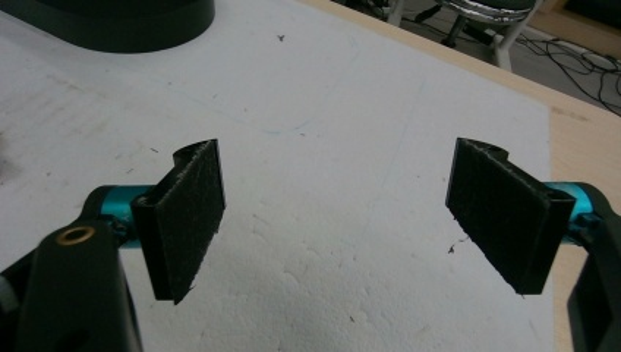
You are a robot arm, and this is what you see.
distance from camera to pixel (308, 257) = 191 millimeters
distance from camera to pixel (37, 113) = 220 millimeters
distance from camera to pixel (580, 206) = 79 millimeters
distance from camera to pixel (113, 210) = 79 millimeters
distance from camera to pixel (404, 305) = 183 millimeters
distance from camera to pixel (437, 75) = 335 millimeters
